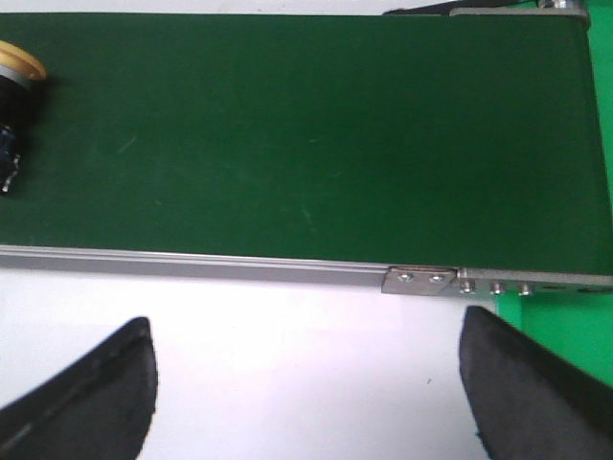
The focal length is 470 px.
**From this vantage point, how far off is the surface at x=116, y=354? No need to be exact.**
It's 9 cm away.

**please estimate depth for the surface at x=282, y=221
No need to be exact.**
Maybe 25 cm.

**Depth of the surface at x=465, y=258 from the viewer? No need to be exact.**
23 cm.

